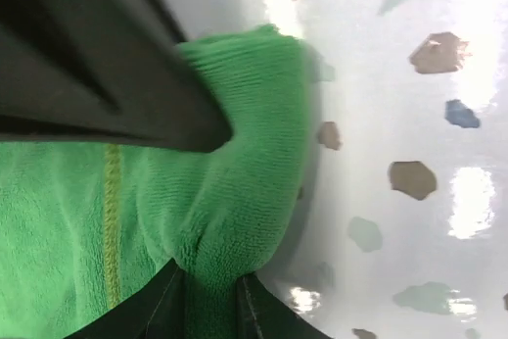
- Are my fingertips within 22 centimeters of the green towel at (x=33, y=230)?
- yes
